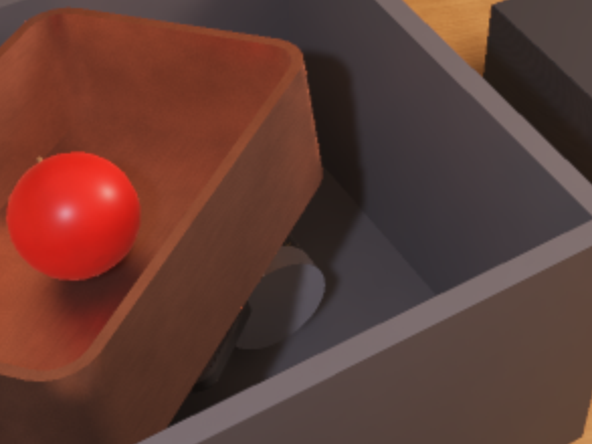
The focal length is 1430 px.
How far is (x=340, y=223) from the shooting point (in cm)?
87.1

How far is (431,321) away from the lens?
60.3 centimetres

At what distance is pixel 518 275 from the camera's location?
0.620 m

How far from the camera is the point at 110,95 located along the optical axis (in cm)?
77.8

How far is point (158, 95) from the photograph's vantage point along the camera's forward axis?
762 millimetres

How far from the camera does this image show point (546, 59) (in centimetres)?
87.4
